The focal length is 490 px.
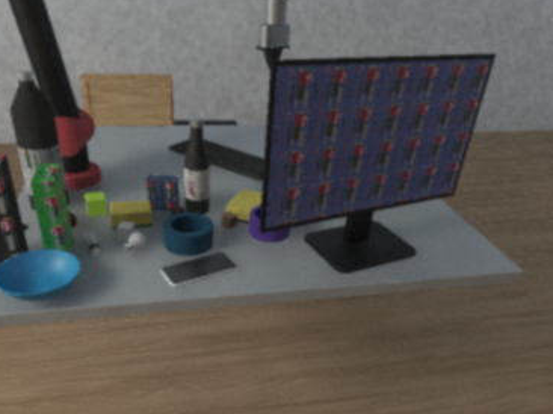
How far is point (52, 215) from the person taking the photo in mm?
924

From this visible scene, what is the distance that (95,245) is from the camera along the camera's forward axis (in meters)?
1.011

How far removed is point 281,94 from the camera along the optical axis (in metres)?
0.857

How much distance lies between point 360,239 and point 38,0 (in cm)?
89.1

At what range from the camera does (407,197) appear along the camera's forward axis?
3.691 feet

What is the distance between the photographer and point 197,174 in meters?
1.160

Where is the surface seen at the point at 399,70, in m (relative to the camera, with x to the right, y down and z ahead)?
(0.232, -0.255, 0.956)

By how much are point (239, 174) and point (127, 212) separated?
425 millimetres

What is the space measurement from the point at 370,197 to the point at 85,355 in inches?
54.40

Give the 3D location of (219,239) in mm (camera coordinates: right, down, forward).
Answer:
(-129, 75, 1111)

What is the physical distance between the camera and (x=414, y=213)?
130.5cm

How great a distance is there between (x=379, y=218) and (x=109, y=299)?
0.704m

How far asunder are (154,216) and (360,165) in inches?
19.96

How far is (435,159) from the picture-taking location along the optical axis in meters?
1.114

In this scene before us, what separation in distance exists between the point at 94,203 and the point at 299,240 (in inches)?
19.27

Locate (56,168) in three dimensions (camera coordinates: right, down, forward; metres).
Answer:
(-0.424, -0.073, 0.951)

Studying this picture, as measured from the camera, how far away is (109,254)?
102.1 cm

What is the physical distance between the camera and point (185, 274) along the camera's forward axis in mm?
964
